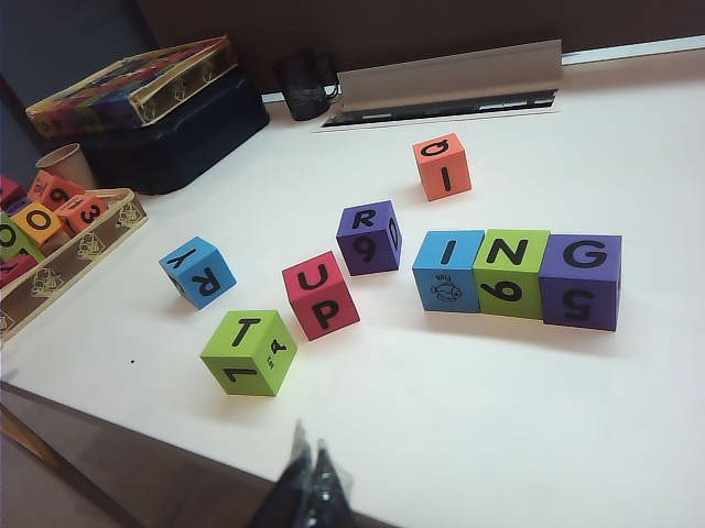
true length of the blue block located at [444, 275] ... 2.7 inches
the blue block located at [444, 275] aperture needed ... 1.9 inches
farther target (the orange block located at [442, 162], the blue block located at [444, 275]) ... the orange block
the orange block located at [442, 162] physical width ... 2.0 inches
